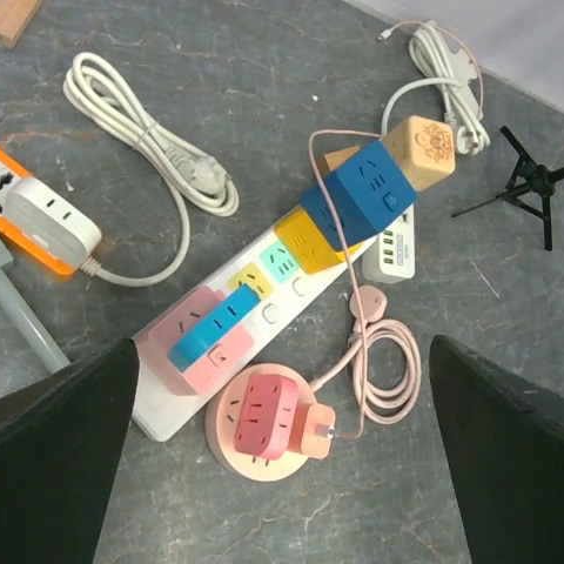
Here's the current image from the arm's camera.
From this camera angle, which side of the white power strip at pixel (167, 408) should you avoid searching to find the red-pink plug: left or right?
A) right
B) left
B
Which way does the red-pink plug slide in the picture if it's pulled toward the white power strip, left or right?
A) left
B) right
A
